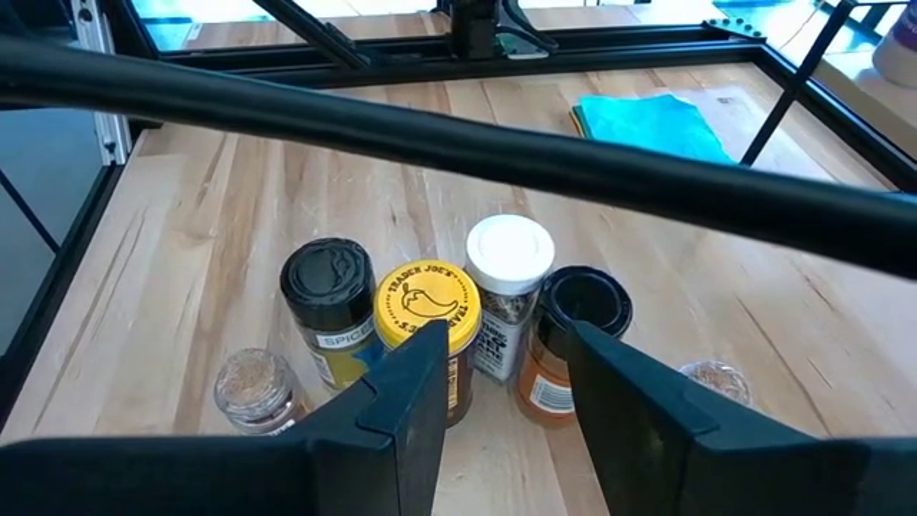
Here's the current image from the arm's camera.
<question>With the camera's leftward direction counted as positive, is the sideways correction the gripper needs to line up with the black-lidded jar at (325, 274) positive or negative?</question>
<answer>Positive.</answer>
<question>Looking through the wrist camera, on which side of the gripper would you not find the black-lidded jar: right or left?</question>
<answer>Right.</answer>
